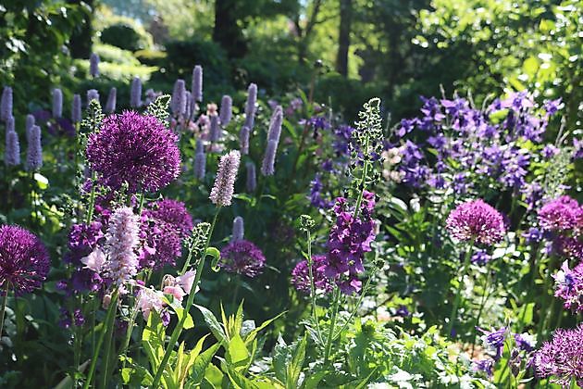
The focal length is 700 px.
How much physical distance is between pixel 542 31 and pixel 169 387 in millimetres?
4839

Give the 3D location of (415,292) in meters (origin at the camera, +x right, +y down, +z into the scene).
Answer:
(0.70, 0.55, 3.96)

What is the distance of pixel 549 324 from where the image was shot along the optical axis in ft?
12.8

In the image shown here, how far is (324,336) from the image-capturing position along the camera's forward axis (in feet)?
8.17

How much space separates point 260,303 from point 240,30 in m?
16.7

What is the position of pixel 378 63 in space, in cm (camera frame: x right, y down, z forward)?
(295, -441, 2359)

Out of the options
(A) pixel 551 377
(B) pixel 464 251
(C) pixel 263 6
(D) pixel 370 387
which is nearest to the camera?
(D) pixel 370 387

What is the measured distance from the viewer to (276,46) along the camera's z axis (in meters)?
25.3

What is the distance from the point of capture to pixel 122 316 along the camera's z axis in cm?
239

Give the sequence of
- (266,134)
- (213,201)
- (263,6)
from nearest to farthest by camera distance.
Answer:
(213,201) → (266,134) → (263,6)

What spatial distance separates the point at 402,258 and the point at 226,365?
220 cm

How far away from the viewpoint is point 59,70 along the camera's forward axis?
608cm

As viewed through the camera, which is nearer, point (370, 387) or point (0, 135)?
point (370, 387)

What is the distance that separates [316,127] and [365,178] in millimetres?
2221

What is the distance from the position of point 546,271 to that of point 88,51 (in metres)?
17.5

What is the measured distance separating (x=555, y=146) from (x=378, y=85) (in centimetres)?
1142

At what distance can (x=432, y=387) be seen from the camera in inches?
107

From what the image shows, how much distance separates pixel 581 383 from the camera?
207 centimetres

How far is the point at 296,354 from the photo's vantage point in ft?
7.39

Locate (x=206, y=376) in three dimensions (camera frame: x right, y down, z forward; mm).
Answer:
(-270, 580, 2232)

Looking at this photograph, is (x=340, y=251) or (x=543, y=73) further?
(x=543, y=73)

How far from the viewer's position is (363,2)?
23.1 metres

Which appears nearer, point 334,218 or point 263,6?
point 334,218
